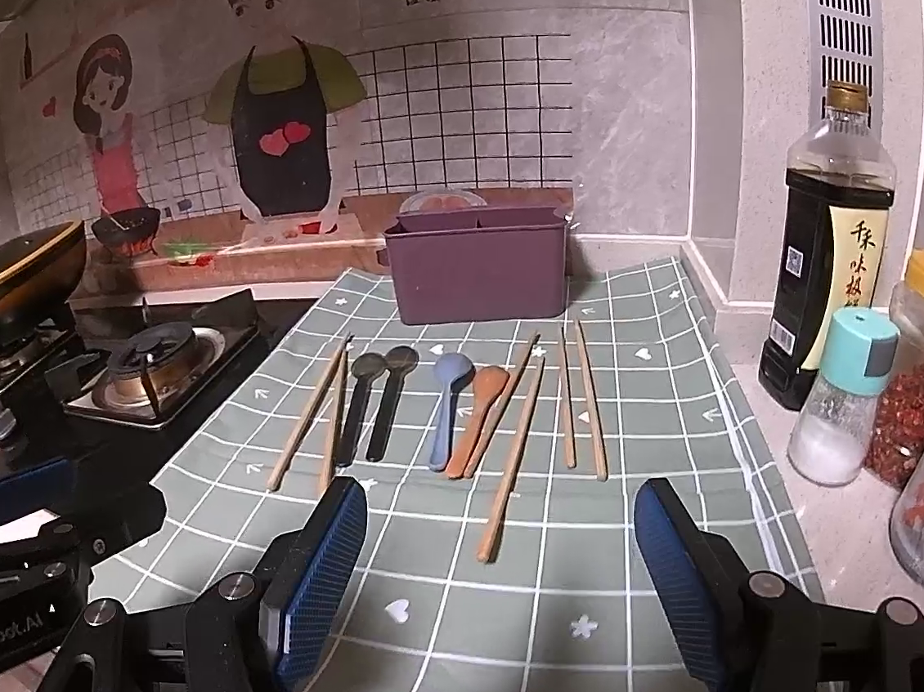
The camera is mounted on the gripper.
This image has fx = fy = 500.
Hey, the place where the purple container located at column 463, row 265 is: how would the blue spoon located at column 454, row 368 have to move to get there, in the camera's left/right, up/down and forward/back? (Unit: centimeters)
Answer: right by 0.3 cm, up by 10.4 cm, forward by 6.3 cm
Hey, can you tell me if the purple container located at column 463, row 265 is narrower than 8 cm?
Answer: no
